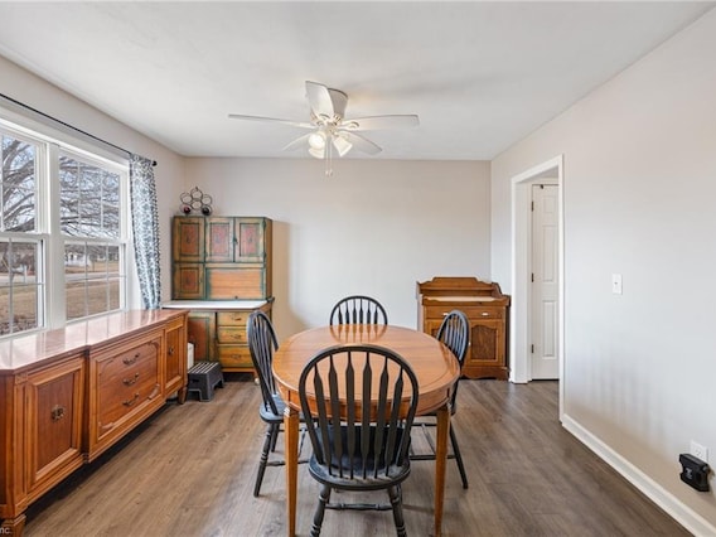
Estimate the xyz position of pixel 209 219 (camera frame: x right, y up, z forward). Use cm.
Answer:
(-161, 53, 394)

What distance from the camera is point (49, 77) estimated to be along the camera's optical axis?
7.72 feet

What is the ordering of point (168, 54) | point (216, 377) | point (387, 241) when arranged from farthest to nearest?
point (387, 241)
point (216, 377)
point (168, 54)

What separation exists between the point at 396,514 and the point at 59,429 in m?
1.82

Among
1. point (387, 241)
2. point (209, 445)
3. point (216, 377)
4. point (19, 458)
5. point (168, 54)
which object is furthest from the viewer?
point (387, 241)

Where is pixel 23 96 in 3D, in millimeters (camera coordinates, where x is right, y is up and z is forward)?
(-2039, 1052, 2245)

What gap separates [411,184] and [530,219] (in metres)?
1.41

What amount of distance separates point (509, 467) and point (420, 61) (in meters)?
2.55

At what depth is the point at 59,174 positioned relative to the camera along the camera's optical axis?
2.58 metres

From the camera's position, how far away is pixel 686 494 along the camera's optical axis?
171cm

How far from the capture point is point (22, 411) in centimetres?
171

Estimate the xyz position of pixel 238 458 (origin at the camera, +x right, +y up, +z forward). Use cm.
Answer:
(-78, -125, 238)

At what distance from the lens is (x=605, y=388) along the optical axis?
2296 mm

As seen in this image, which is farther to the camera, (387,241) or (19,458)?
(387,241)

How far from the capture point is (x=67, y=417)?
1995 millimetres

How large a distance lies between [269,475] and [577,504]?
1.75 meters

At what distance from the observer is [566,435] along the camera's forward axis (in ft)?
8.52

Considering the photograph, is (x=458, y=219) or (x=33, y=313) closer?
(x=33, y=313)

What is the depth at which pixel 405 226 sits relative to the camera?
429 cm

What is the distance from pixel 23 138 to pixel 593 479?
13.5 ft

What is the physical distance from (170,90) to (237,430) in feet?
8.29

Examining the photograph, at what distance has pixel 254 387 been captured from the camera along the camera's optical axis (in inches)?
143

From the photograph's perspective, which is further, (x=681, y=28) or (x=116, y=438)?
(x=116, y=438)
